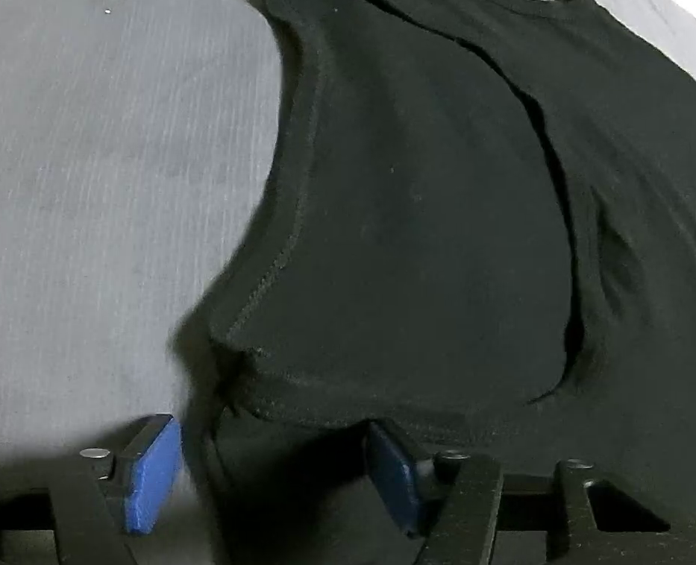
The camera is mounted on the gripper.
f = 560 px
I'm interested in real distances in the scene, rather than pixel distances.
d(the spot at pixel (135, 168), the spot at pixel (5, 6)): 3.2 in
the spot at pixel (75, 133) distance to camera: 5.5 in
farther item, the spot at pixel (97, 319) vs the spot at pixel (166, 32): The spot at pixel (166, 32)
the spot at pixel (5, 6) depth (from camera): 5.6 in
